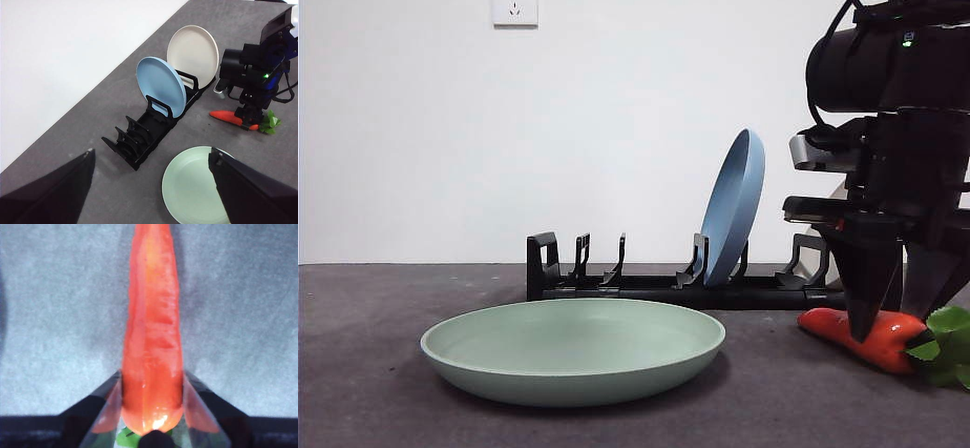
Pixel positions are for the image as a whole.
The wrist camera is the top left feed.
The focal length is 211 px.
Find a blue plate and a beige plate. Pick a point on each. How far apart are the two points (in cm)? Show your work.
Blue plate: pixel (160, 86), depth ~ 66.0 cm
Beige plate: pixel (193, 49), depth ~ 68.9 cm
Gap in the image plane ~ 16.3 cm
Depth gap = 68.9 - 66.0 = 2.9 cm
Total distance = sqrt(gap in the image plane**2 + depth gap**2) = sqrt(16.3**2 + 2.9**2) = 16.6 cm
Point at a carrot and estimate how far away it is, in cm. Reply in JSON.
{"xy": [223, 115], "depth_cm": 60.7}
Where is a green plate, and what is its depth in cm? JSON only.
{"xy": [198, 187], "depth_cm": 53.0}
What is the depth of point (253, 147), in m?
0.55
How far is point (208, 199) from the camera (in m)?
0.51
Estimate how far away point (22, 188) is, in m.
0.09
